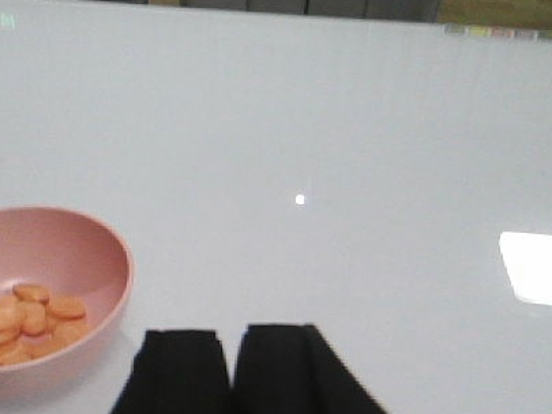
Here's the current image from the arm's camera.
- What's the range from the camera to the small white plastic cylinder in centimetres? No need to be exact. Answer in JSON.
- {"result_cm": null}
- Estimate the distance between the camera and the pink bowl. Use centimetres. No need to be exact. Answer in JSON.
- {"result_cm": 41}
